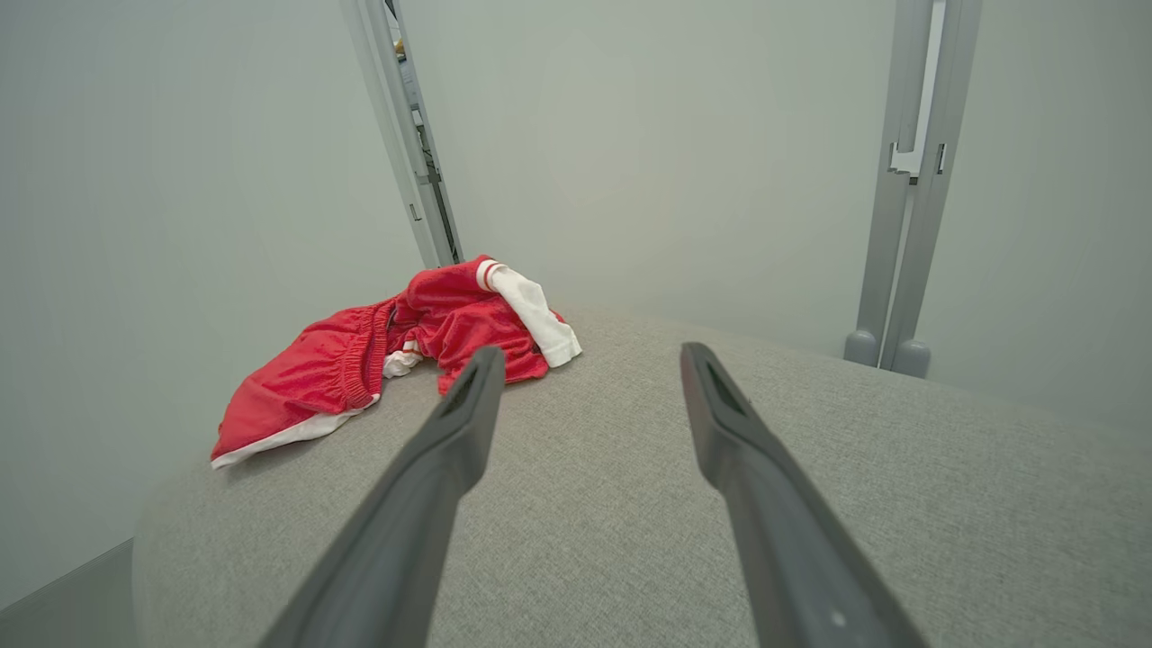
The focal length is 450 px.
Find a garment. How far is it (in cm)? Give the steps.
Position in the image: (470, 307)
Endpoints: (235, 393), (547, 305)
Size in the image = sqrt((547 - 235)**2 + (393 - 305)**2) = 324 px
Real size ~ 30.0 cm
Distance = focal length * real size / size in the image = 450 * 30.0 / 324 = 41.7 cm
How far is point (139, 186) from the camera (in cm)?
64.3
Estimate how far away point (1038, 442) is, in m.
0.278
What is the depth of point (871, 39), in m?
0.515
